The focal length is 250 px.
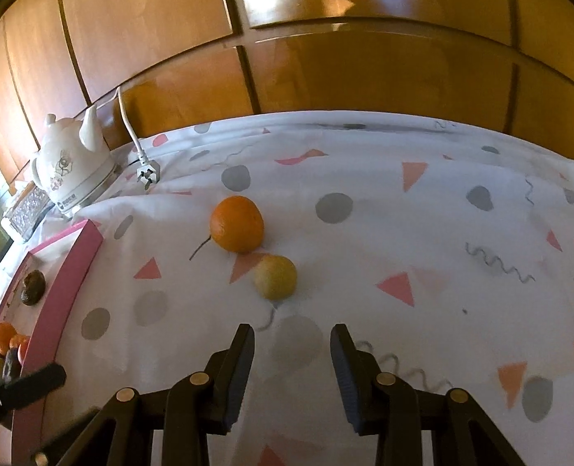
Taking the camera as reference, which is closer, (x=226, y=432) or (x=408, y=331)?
(x=226, y=432)

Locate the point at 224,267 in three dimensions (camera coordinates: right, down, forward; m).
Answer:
(-0.045, 0.024, 0.176)

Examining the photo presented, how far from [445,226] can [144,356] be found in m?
0.234

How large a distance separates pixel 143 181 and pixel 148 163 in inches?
1.11

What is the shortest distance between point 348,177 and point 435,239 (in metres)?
0.090

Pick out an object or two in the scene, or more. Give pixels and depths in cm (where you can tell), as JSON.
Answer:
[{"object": "small yellow fruit", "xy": [276, 276], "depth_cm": 14.2}, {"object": "pink-rimmed tray", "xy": [67, 280]}, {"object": "white ceramic kettle", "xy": [72, 169]}]

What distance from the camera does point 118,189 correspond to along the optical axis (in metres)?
0.335

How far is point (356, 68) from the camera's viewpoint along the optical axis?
0.277 meters

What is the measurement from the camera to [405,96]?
0.283m

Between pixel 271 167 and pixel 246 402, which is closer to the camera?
pixel 246 402

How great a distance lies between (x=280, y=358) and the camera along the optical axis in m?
0.122

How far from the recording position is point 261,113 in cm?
35.9

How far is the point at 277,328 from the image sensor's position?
136mm

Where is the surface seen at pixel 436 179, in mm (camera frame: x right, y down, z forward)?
(129, -50, 191)

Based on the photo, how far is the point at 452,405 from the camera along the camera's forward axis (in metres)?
0.052

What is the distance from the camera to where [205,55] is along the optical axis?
0.302 m

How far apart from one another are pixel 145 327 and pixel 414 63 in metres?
0.404
